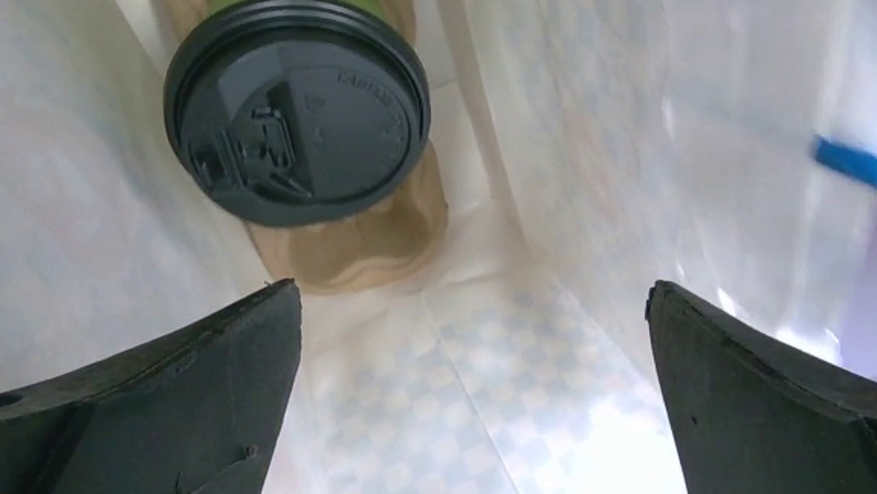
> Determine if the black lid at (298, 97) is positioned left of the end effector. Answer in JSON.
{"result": true}
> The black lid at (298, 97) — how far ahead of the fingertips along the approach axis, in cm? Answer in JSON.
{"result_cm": 7.2}
